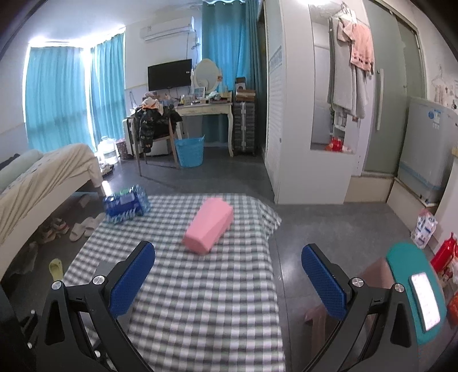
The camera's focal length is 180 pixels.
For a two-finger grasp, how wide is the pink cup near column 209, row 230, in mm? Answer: I'd put it at 57 mm.
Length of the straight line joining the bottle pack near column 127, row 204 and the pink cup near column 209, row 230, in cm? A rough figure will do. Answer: I'd say 21 cm.
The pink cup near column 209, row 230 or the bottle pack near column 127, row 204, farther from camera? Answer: The bottle pack.
